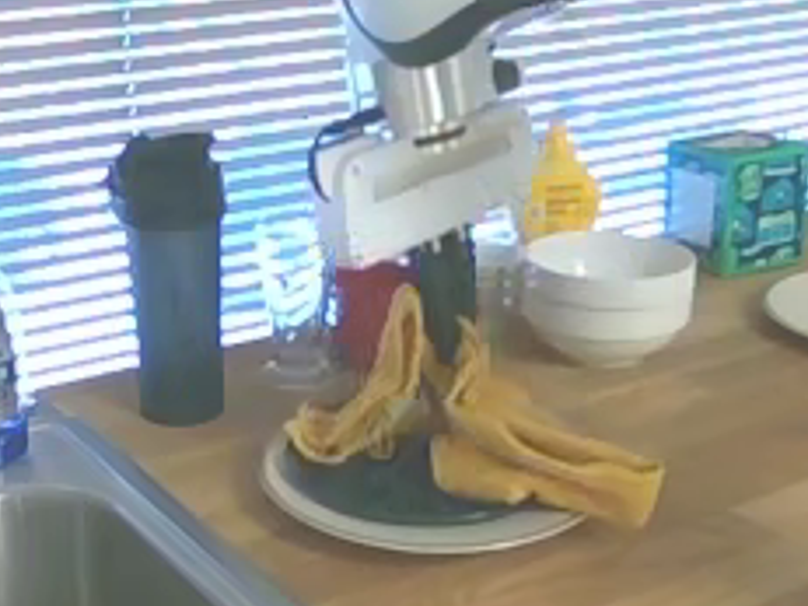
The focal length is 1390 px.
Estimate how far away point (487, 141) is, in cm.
98.4
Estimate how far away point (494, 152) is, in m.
0.987
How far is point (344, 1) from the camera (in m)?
0.805
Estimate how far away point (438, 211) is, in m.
0.960
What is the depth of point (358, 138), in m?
0.923
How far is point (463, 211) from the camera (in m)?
0.975
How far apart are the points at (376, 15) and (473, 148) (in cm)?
20.8
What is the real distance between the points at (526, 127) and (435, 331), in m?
0.159
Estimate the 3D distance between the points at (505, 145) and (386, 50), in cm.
21.9
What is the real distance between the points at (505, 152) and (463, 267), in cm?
8.8
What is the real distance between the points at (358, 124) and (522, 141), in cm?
15.1
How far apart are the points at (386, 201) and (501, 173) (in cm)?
11.6
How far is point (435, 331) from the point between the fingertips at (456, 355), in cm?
2.6
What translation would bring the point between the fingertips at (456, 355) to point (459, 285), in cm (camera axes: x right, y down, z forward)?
-0.1, -4.8, -2.6
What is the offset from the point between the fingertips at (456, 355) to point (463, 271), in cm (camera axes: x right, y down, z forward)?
0.1, -5.8, -2.6
